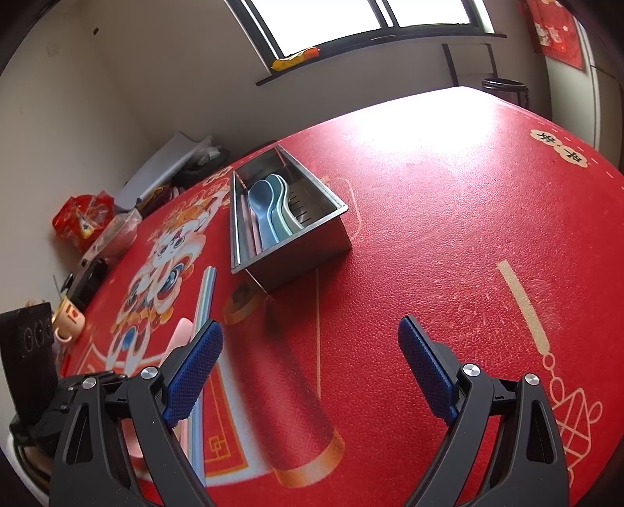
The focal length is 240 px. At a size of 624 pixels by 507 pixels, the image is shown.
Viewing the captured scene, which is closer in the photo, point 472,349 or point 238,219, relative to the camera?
point 472,349

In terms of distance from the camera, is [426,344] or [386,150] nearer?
[426,344]

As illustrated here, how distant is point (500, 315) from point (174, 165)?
3.989 feet

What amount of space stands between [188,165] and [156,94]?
1.932 ft

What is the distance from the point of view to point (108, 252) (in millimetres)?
523

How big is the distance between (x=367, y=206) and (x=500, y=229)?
12.8 cm

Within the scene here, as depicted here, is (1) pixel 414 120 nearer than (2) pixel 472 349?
No

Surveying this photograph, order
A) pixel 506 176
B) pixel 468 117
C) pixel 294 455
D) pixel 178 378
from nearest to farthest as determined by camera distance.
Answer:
pixel 178 378, pixel 294 455, pixel 506 176, pixel 468 117

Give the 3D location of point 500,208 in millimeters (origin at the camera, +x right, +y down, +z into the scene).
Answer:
(163, -43, 153)

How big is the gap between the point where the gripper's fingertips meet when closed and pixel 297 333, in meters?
0.039

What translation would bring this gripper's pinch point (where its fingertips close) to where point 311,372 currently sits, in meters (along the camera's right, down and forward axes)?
(0.001, 0.034, 0.010)

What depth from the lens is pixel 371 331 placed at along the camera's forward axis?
0.141m

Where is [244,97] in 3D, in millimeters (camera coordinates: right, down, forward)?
(-336, -860, 1041)

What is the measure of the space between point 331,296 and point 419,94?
0.572 m

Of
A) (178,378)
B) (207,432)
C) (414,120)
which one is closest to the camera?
(178,378)

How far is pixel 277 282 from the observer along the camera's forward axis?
19.6cm

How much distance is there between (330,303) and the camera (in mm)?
169

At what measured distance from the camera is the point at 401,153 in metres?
0.274

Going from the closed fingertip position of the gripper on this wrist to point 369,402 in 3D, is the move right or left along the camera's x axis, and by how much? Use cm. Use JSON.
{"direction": "right", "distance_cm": 3.3}

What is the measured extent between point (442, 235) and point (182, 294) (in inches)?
11.10

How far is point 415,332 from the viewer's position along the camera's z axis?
0.309ft

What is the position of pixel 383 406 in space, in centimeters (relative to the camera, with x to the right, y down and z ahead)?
(4.0, 7.8, 10.6)

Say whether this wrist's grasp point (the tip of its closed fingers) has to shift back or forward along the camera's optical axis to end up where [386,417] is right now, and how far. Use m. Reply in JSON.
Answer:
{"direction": "back", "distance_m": 0.028}

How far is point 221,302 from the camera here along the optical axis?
0.222 metres

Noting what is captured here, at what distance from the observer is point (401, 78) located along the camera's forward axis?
36.86 inches

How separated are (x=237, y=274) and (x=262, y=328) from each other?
8.1cm

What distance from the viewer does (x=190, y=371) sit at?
0.258ft
